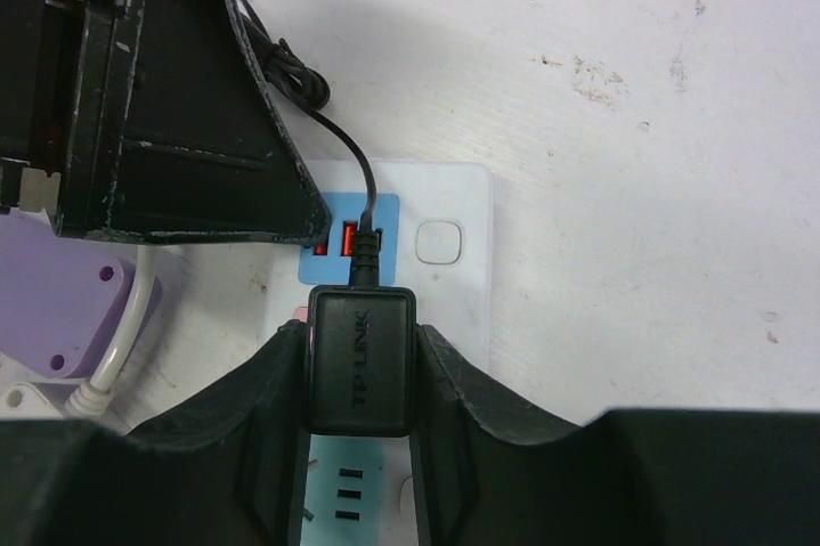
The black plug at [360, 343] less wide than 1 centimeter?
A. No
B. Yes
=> A.
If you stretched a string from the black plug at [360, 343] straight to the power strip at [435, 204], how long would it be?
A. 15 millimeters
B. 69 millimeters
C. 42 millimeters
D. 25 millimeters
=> B.
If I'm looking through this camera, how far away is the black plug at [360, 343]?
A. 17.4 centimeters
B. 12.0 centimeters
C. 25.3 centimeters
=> B.
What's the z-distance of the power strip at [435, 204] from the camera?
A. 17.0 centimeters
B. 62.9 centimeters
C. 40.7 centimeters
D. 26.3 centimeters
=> A.
